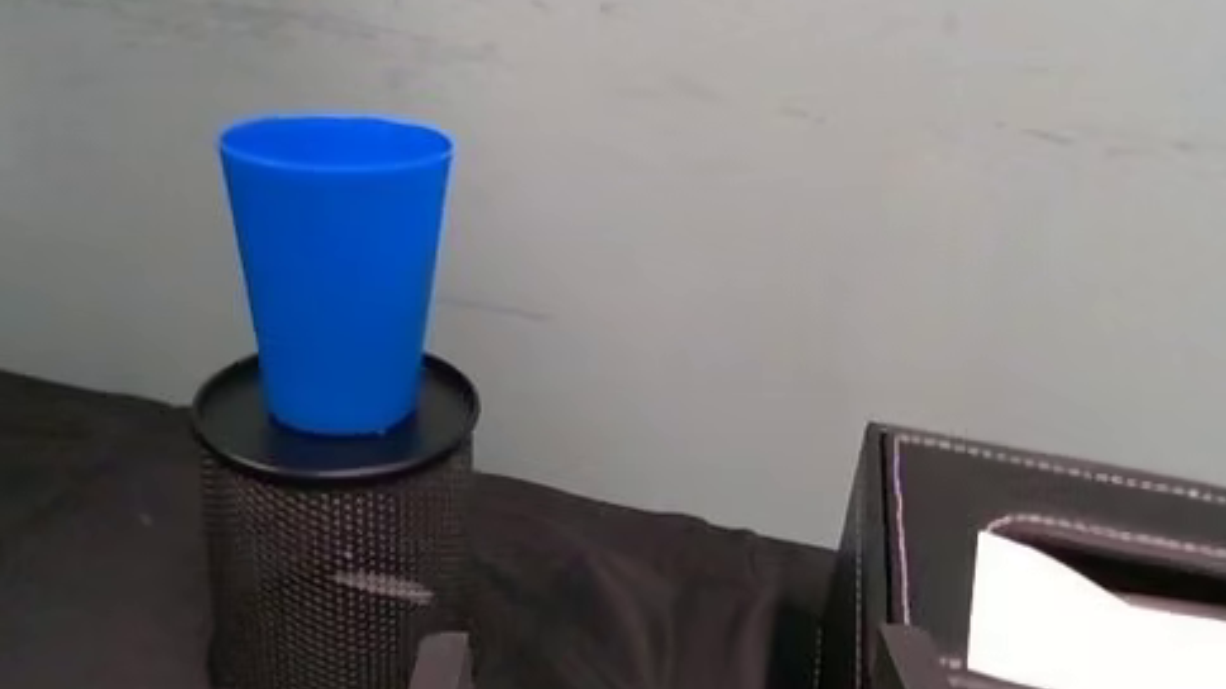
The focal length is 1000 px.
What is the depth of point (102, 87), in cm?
75.9
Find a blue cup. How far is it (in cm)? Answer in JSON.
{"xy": [335, 193], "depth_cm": 24.5}
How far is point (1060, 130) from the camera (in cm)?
62.7
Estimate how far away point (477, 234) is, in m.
0.740
